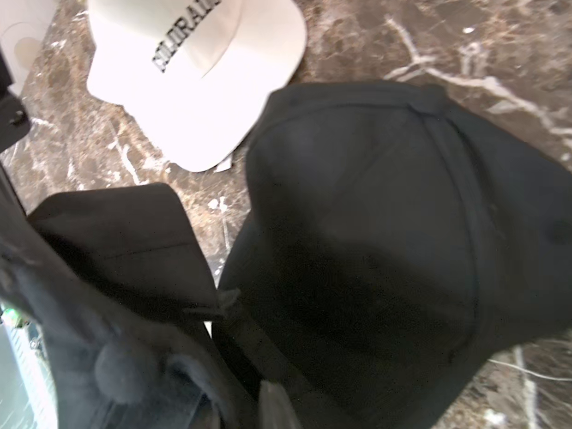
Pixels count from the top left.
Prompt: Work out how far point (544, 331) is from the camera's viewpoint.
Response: 17.2 cm

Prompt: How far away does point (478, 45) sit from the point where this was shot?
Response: 22.3 cm

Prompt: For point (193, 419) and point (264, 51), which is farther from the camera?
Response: point (264, 51)

